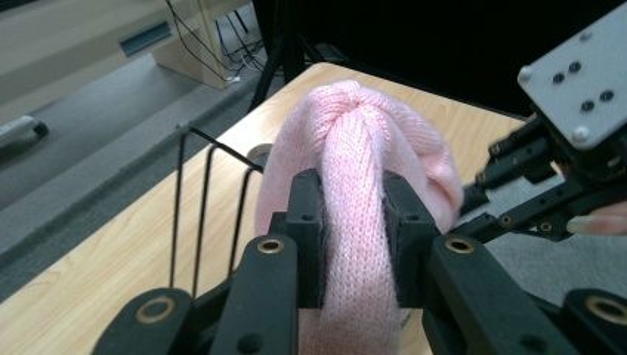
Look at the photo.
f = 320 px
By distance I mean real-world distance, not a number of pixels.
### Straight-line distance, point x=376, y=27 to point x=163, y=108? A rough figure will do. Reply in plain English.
104 cm or so.

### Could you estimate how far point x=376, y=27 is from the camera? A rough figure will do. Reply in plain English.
Roughly 130 cm.

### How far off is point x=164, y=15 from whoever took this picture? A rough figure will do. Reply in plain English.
Approximately 125 cm.

